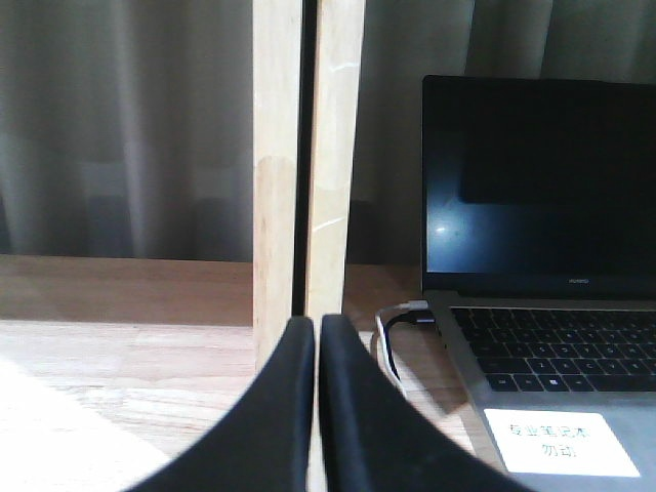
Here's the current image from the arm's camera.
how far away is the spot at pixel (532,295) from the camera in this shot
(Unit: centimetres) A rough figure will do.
48 centimeters
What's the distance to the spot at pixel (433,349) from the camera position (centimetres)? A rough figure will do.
40 centimeters
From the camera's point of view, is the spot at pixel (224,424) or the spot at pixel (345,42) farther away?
The spot at pixel (345,42)
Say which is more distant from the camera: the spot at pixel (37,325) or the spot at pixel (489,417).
The spot at pixel (37,325)
